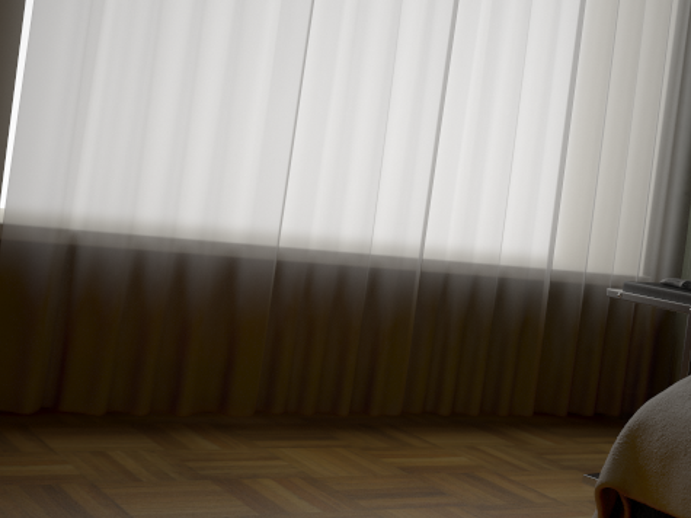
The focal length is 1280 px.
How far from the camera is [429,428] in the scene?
370 centimetres

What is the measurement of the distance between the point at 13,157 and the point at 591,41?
5.81ft

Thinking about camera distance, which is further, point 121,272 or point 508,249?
point 508,249

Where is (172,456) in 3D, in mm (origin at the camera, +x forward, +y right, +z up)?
(3043, -397, -453)

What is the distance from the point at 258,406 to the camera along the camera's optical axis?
3.47 metres

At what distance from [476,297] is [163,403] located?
976mm

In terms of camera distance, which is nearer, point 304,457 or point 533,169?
point 304,457

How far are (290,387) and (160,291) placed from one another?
483mm

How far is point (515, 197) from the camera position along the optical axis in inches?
149

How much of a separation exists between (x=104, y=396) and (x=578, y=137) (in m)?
1.62

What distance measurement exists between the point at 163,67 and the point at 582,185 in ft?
4.54

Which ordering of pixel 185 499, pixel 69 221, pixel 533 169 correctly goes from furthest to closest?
pixel 533 169, pixel 69 221, pixel 185 499

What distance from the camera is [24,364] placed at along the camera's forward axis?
122 inches

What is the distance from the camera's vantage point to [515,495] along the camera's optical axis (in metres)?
3.04

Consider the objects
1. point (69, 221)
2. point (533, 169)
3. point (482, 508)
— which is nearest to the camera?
point (482, 508)

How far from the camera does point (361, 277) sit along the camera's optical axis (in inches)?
138

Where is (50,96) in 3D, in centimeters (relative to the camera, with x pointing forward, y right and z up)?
(306, -69, 38)

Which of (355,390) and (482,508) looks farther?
(355,390)

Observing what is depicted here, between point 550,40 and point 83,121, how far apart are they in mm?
1408

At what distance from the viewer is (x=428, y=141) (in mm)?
3575

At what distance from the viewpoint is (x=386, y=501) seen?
2.86 m

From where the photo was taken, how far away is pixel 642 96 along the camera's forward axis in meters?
3.97

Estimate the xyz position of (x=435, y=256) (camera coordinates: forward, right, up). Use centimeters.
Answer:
(365, 26, 1)
